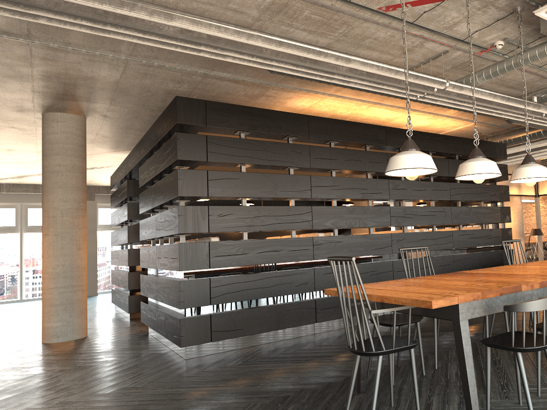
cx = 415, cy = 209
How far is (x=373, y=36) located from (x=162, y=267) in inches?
141

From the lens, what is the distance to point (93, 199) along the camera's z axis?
12681 mm

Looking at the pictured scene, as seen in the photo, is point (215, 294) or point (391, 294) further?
point (215, 294)

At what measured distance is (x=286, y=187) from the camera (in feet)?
17.6

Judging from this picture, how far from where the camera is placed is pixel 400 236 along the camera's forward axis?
641 centimetres

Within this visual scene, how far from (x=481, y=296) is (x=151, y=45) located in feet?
10.3

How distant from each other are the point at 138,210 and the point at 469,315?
7069 mm

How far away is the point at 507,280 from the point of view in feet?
10.2

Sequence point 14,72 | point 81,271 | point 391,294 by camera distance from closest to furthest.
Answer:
point 391,294, point 14,72, point 81,271

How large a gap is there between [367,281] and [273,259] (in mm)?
1347

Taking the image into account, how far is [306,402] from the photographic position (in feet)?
10.3

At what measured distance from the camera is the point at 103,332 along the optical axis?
646 centimetres

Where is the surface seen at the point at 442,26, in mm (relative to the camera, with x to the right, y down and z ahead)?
(256, -1735, 4208)

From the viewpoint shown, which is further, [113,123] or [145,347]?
[113,123]

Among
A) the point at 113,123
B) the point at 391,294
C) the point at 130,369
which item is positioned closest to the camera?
the point at 391,294

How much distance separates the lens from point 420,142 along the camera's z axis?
6.81 meters

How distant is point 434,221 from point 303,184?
221cm

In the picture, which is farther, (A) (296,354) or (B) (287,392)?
(A) (296,354)

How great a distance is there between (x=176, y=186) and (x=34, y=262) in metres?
10.9

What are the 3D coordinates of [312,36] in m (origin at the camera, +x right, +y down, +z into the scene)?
(-0.98, -1.66, 4.25)

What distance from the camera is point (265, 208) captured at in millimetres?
5175

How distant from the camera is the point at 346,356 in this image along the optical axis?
14.2 feet

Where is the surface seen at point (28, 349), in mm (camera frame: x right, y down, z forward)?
(-4778, 1740, 5502)
